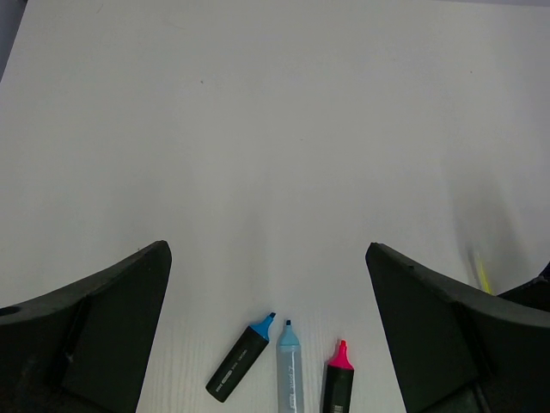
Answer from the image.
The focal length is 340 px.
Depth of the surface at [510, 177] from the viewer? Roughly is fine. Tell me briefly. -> About 17 inches.
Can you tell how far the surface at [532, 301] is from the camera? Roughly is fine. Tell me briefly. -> Maybe 13 inches.
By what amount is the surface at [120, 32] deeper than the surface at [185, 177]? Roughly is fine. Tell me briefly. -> 3 inches behind.
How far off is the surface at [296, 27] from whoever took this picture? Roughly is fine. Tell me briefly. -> Roughly 20 inches.
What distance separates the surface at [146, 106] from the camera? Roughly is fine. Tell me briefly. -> Roughly 17 inches from the viewpoint.
